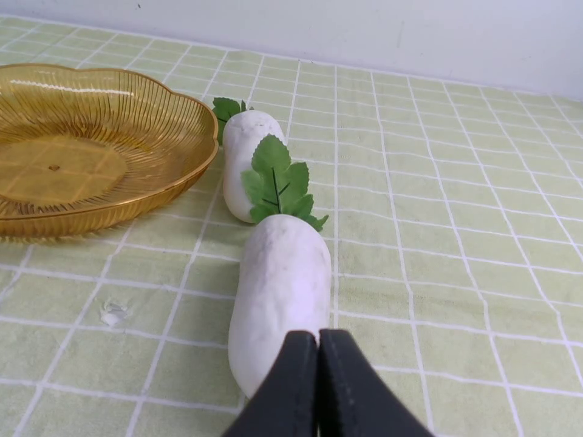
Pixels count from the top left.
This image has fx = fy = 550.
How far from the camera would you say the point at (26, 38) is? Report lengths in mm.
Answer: 668 millimetres
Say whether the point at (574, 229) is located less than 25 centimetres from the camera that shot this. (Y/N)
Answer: N
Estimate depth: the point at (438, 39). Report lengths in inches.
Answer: 28.7 inches
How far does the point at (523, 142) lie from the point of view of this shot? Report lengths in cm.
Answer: 60.0 centimetres
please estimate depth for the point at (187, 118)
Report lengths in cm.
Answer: 48.0 centimetres
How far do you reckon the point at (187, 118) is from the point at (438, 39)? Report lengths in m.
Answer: 0.406 metres
